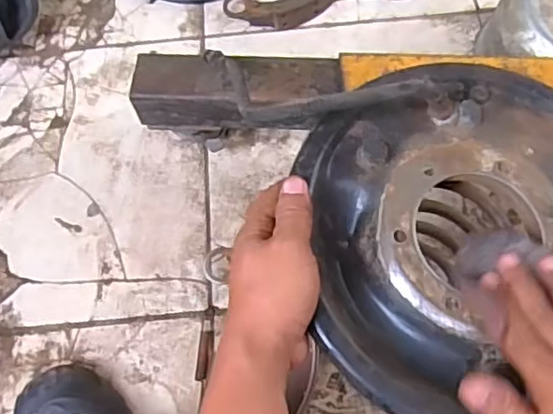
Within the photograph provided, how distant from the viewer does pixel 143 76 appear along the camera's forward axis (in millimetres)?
664

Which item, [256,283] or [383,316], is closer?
[256,283]

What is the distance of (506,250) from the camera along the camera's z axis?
0.43m

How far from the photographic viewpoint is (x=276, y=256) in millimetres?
383

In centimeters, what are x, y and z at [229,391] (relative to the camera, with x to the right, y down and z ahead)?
(-2.5, 10.0, 34.3)

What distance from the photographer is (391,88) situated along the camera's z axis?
0.41m

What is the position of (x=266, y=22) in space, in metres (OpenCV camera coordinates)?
(-0.014, -0.261, 0.858)

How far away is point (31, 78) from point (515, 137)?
68.5 centimetres

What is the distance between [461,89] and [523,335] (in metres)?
0.18

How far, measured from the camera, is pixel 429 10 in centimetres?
87.6

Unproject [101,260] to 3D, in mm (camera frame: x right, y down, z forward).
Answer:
(-214, 64, 770)

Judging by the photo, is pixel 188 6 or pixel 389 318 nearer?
pixel 389 318

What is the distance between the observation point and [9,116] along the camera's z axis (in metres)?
0.85

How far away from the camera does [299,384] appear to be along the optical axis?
2.106 ft

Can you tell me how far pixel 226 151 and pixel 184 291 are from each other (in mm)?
188

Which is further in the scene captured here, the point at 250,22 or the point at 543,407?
the point at 250,22

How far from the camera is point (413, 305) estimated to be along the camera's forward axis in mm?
419

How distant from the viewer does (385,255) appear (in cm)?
42.6

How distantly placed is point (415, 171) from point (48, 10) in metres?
0.70

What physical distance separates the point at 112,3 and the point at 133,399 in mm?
565

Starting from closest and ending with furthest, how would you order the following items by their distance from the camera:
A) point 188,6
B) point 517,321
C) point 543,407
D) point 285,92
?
point 543,407 < point 517,321 < point 285,92 < point 188,6

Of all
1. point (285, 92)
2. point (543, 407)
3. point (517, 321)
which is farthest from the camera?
point (285, 92)

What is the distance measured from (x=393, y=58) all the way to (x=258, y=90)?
150 millimetres
